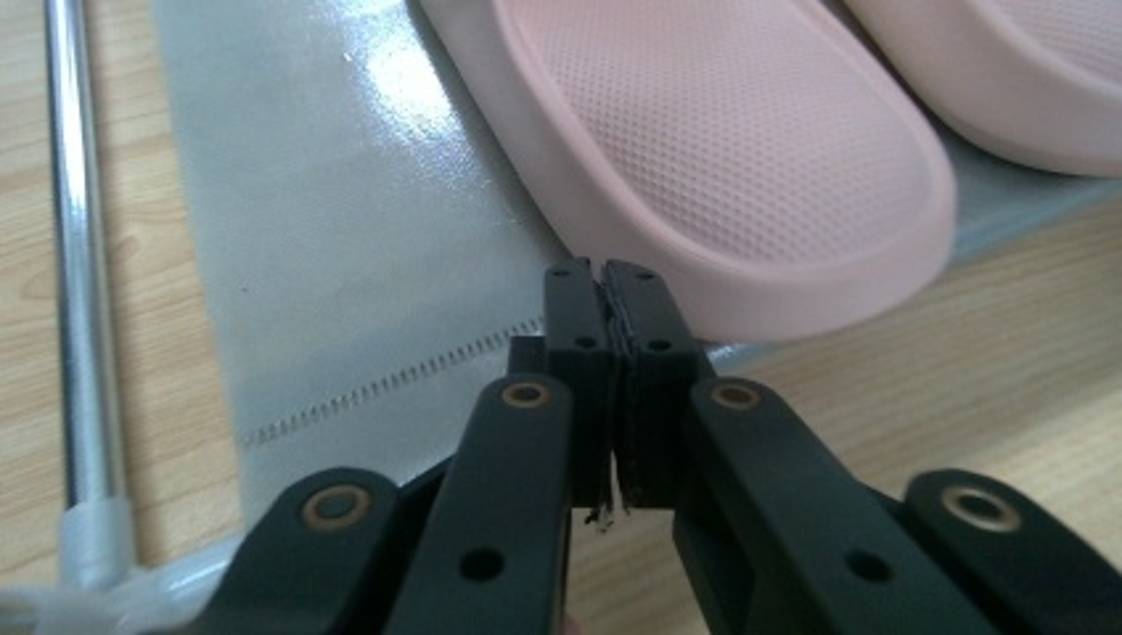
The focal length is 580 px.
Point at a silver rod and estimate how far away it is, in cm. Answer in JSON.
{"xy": [91, 411], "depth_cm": 12.2}
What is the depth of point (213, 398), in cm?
12.8
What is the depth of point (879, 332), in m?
0.14
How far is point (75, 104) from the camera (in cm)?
16.4
